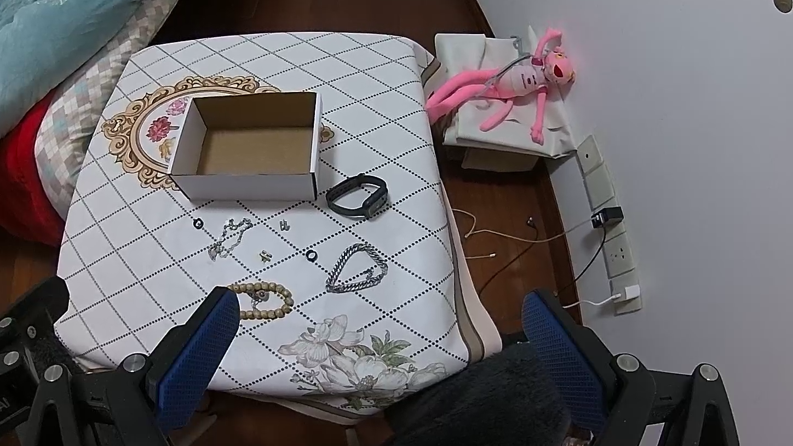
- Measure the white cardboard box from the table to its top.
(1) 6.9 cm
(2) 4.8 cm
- (1)
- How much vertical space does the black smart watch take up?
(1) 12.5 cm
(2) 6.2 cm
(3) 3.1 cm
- (3)
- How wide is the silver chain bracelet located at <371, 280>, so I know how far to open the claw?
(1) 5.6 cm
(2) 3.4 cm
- (1)
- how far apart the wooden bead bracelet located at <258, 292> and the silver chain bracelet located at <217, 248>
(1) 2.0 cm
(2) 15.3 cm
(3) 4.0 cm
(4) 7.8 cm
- (4)
